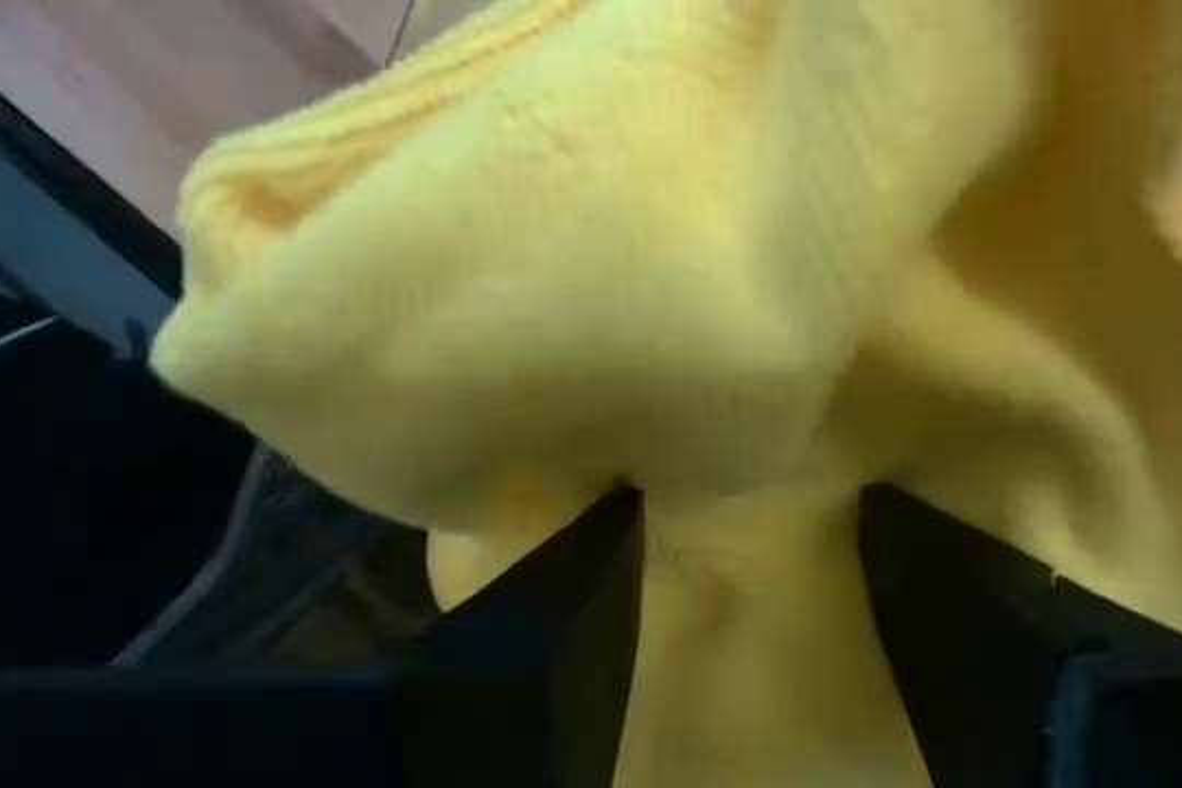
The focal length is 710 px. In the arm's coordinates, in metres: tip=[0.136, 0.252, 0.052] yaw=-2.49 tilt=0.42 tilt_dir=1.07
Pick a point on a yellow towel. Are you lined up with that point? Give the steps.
Yellow towel: pixel (747, 546)
Where the gripper would land: (766, 516)
Offset right in the picture ~ -0.001 m
Offset up in the picture ~ -0.002 m
Picture right, in the arm's axes = (cos(yaw), sin(yaw)) = (cos(-2.49), sin(-2.49)) = (-0.795, -0.606)
Picture up, in the arm's axes = (-sin(yaw), cos(yaw)) = (0.606, -0.795)
Move = offset right * picture right + offset up * picture up = -0.001 * (-0.795, -0.606) + (-0.002) * (0.606, -0.795) = (0.000, 0.002) m
Target = tip + move = (0.136, 0.252) + (0.000, 0.002) = (0.136, 0.254) m
Distance to move = sqrt(0.000**2 + 0.002**2) = 0.002 m
Lined up (within 0.02 m)? 0.002 < 0.02, so yes
